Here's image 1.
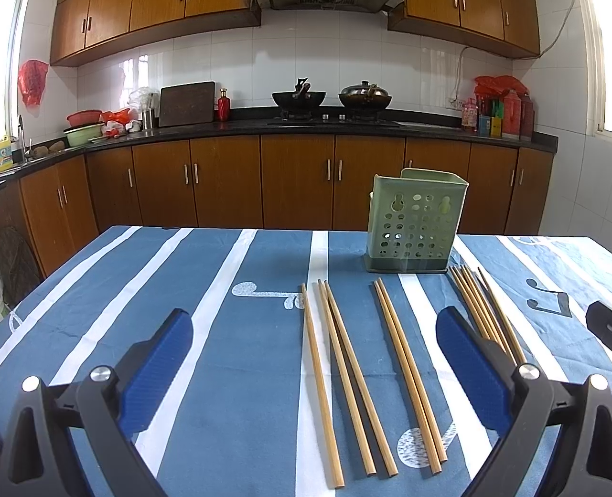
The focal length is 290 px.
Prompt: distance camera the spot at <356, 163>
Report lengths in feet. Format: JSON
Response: {"estimate_ft": 4.8}

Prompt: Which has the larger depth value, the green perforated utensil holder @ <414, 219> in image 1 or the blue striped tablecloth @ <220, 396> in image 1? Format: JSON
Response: {"estimate": "green perforated utensil holder"}

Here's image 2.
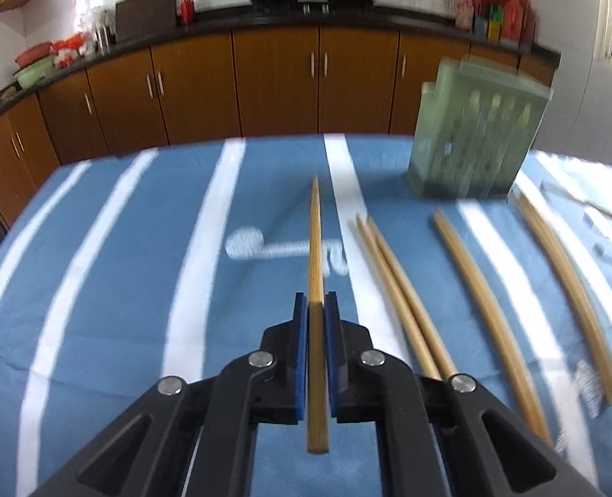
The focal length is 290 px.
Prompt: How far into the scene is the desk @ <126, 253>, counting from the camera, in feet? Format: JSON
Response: {"estimate_ft": 0.8}

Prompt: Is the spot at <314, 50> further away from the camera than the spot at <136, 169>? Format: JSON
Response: {"estimate": true}

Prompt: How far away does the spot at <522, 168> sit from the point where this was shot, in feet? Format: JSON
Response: {"estimate_ft": 1.1}

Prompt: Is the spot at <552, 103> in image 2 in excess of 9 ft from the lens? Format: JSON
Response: {"estimate": false}

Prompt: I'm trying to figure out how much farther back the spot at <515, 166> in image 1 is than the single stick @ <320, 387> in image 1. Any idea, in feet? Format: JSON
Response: {"estimate_ft": 3.9}

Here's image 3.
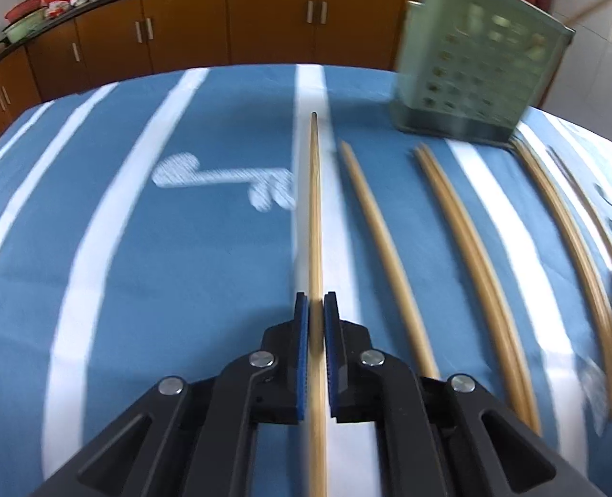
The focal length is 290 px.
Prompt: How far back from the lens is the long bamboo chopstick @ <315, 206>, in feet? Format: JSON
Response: {"estimate_ft": 0.5}

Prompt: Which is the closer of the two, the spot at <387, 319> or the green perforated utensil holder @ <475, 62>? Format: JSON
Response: {"estimate": "spot at <387, 319>"}

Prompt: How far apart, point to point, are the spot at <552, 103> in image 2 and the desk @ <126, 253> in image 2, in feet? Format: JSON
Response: {"estimate_ft": 7.3}

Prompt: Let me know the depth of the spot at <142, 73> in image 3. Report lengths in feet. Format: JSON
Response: {"estimate_ft": 3.4}

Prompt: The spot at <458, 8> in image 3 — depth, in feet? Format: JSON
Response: {"estimate_ft": 0.4}

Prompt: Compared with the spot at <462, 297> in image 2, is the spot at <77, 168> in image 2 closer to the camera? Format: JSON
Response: {"estimate": false}

